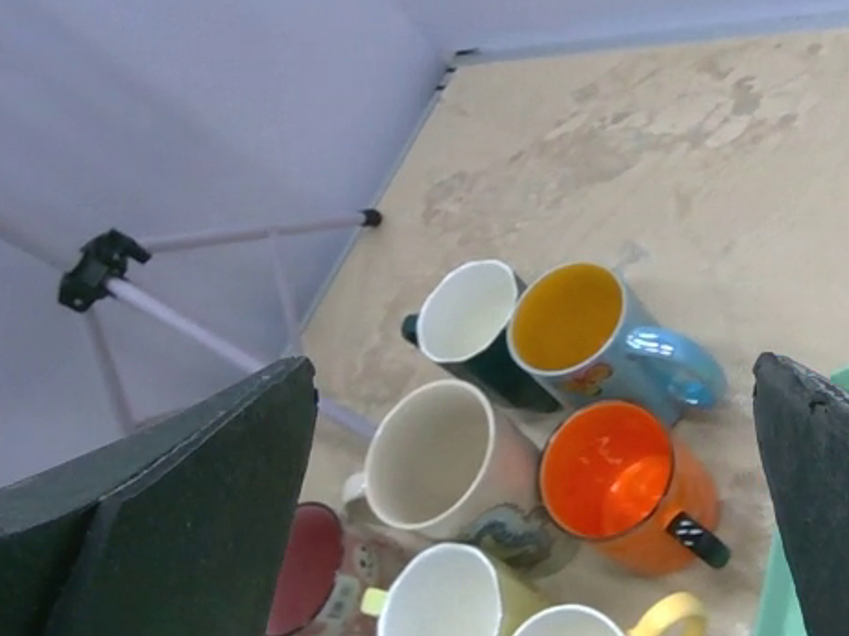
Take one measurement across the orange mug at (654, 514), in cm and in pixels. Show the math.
Real span ≈ 12.3 cm
Endpoints: (559, 428), (712, 567)
Apparent span = sqrt((712 - 559)^2 + (567 - 428)^2) = 207 px
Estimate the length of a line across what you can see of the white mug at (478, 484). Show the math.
Real span ≈ 7.6 cm
Endpoints: (447, 540), (514, 423)
Apparent span = sqrt((514 - 447)^2 + (540 - 423)^2) = 135 px
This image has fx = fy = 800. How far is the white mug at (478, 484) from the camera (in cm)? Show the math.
Depth = focal length * real span / apparent span = 800 * 7.6 / 135 = 45.0 cm
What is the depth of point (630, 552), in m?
0.455
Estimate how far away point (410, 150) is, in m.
0.924
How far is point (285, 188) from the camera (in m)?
0.878
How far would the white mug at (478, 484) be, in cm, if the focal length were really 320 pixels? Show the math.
Depth = focal length * real span / apparent span = 320 * 7.6 / 135 = 18.0 cm
